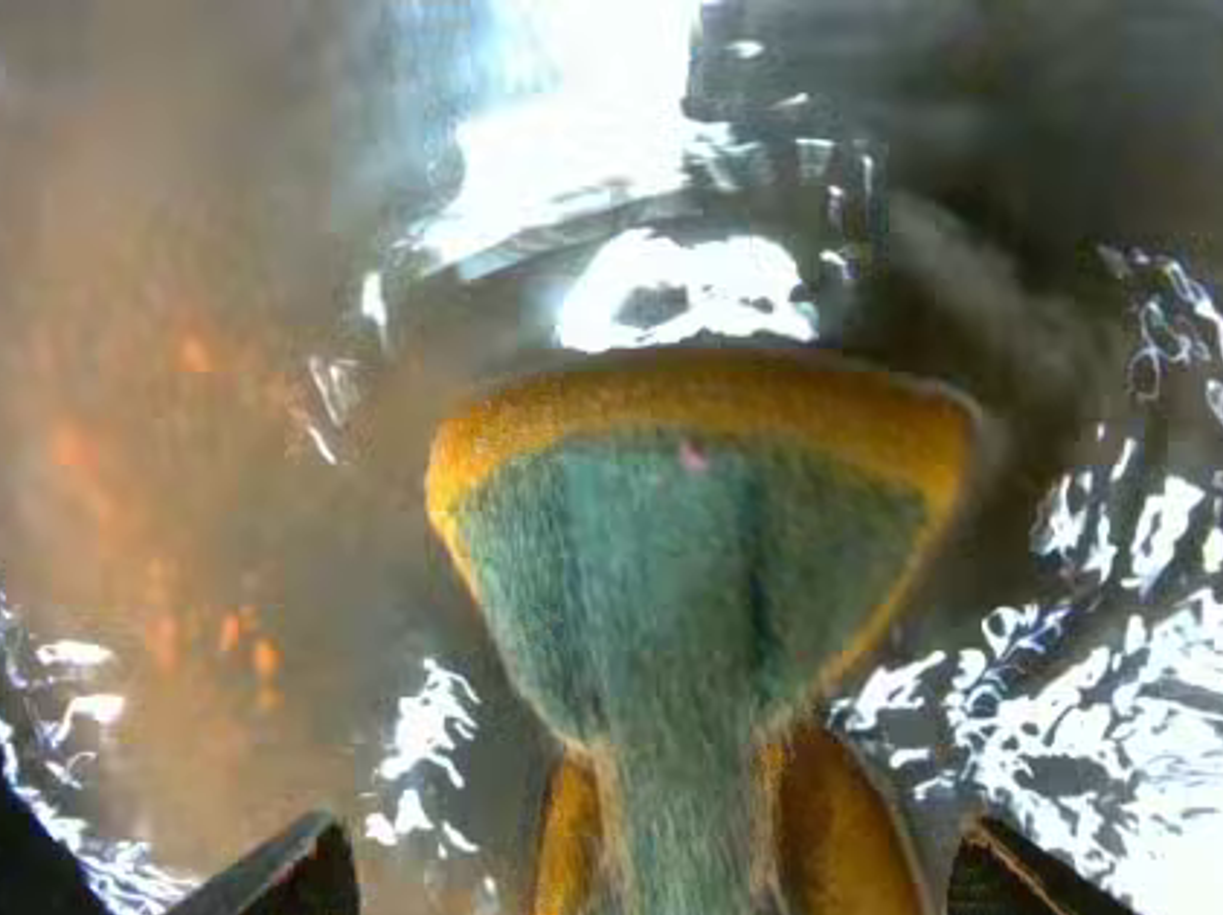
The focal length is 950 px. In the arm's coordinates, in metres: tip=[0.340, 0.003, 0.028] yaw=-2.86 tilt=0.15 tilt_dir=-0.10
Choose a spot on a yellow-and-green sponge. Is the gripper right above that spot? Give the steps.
Yellow-and-green sponge: at (701, 608)
Spot straight below the gripper: (646, 865)
Error right in the picture ≈ 0.005 m
Error up in the picture ≈ 0.029 m
Picture right, in the arm's axes = (cos(yaw), sin(yaw)) = (cos(-2.86), sin(-2.86)) = (-0.961, -0.278)
Picture up, in the arm's axes = (-sin(yaw), cos(yaw)) = (0.278, -0.961)
Move = error right × picture right + error up × picture up = 0.005 × (-0.961, -0.278) + 0.029 × (0.278, -0.961) = (0.003, -0.029) m
Goal = tip + move = (0.340, 0.003) + (0.003, -0.029) = (0.343, -0.026) m
Length of the move = √(0.003² + (-0.029)²) = 0.029 m
Lined up (within 0.02 m)? 0.029 ≥ 0.02, so no
